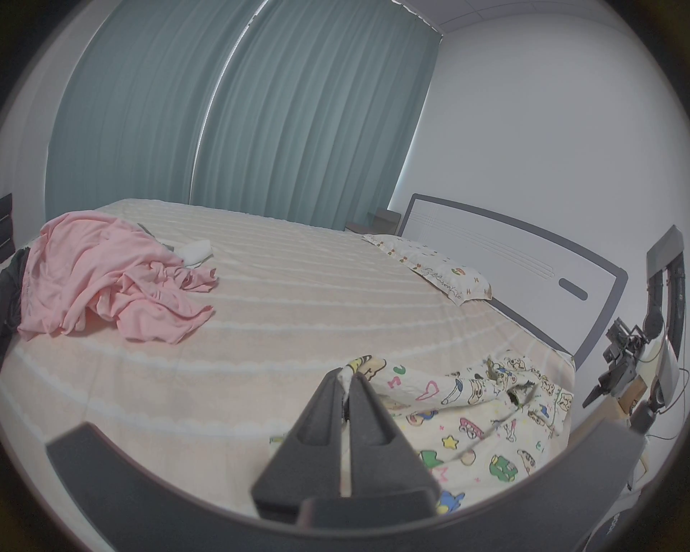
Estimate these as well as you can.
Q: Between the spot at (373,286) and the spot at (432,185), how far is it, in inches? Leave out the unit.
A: 46.3
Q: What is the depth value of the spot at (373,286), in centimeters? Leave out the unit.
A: 55.5
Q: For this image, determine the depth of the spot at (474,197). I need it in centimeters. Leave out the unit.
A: 96.3
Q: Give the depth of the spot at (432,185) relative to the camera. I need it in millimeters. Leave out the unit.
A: 1262
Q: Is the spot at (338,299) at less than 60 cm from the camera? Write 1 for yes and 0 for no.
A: 1
